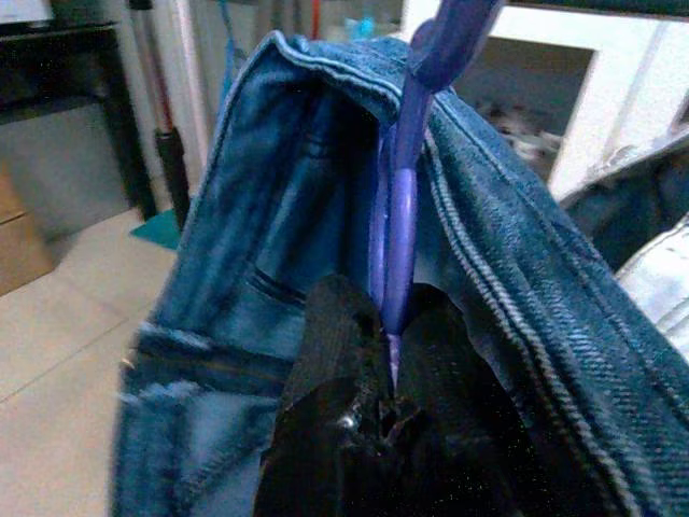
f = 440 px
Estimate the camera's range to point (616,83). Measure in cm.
56.5 cm
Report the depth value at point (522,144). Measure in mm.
748 mm
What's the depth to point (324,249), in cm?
15.4 cm
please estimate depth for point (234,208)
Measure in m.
0.139 m
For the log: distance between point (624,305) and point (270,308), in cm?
10.9 cm
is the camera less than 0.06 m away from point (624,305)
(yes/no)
no
